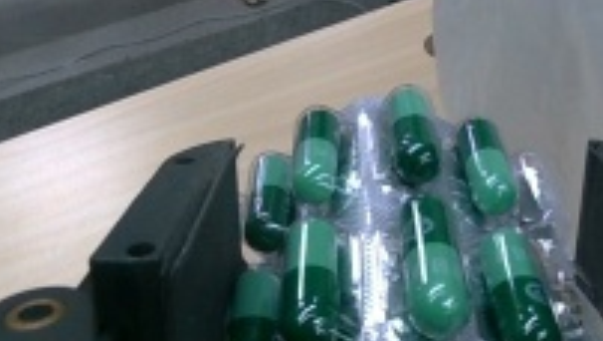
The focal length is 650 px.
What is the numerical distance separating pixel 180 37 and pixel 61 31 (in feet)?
1.076

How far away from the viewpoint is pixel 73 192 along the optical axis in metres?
0.421

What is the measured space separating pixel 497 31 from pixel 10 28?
6.132ft

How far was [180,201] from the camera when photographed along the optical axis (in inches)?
3.27

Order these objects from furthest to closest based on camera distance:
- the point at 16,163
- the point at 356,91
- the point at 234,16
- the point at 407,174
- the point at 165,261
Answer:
1. the point at 234,16
2. the point at 356,91
3. the point at 16,163
4. the point at 407,174
5. the point at 165,261

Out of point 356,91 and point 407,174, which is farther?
point 356,91

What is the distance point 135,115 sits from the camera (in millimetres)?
476

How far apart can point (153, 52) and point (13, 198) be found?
1338 millimetres

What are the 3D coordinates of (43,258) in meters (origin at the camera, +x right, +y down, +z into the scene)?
(-0.145, 0.049, 0.384)

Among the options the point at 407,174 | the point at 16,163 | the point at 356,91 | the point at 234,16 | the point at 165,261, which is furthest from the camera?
the point at 234,16

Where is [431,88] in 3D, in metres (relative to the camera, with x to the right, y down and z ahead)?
(0.099, -0.063, 0.484)

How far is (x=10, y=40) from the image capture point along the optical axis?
69.42 inches

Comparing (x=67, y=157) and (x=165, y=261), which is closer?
(x=165, y=261)

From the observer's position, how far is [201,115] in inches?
18.58

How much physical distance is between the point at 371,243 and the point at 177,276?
0.114 feet

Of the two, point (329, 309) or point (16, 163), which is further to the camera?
point (16, 163)

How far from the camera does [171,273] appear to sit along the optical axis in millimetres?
73

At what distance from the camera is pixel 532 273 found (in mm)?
90

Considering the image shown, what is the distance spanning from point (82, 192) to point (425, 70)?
0.265 m

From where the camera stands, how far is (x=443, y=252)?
0.092 meters

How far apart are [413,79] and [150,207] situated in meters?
0.431

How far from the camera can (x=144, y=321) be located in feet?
0.238

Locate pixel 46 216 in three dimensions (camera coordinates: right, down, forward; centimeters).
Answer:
(-15.2, 2.7, 40.7)
